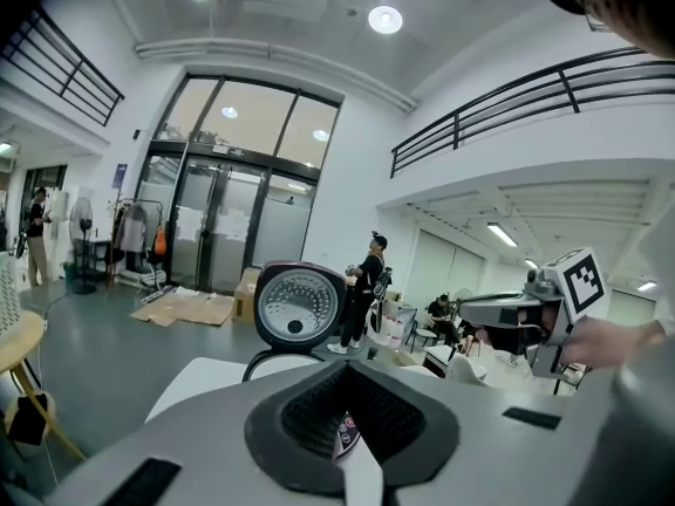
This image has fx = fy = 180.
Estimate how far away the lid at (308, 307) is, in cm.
52.0
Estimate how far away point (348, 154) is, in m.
3.023
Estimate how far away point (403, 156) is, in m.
2.974
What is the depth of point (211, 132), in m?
2.264
